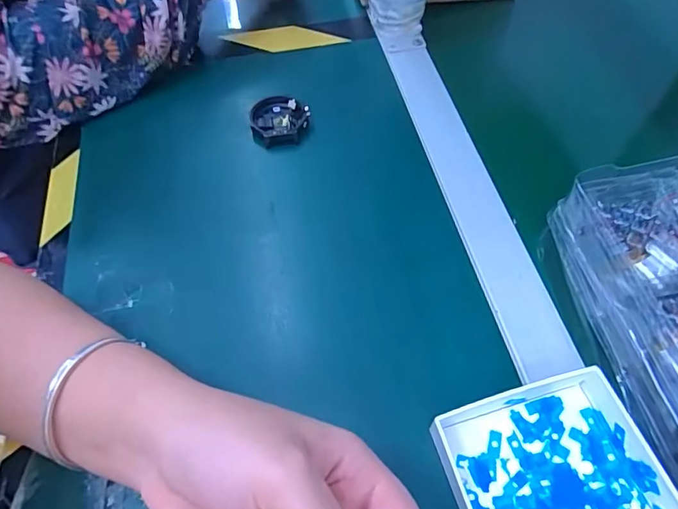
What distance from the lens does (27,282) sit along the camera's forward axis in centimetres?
27.0

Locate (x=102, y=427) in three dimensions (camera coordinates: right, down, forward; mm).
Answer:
(-101, 74, 202)

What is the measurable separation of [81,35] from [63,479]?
0.34 m

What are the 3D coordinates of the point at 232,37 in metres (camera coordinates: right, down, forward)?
(-0.109, -0.221, 0.484)

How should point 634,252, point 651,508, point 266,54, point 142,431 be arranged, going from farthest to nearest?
point 266,54
point 634,252
point 651,508
point 142,431

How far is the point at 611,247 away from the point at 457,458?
158 millimetres

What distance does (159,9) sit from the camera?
41.2cm

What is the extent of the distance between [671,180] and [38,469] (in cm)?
42.0

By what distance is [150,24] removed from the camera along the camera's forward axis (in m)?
0.41

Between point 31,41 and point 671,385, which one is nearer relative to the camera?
point 671,385

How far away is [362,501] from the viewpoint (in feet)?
0.64

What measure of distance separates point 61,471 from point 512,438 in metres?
0.25

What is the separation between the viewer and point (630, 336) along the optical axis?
0.28 m

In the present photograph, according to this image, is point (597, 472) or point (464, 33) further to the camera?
point (464, 33)

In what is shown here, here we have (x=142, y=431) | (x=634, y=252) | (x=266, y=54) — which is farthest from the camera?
(x=266, y=54)

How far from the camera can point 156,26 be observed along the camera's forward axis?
0.42m

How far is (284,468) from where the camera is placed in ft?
0.55

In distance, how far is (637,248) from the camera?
28.7 cm

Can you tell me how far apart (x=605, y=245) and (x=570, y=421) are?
0.11 metres

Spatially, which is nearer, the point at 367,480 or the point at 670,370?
the point at 367,480

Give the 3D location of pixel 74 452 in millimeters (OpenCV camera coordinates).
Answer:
(-118, 88, 211)

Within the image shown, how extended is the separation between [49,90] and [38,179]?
22.2cm

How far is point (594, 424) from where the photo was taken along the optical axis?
269 millimetres
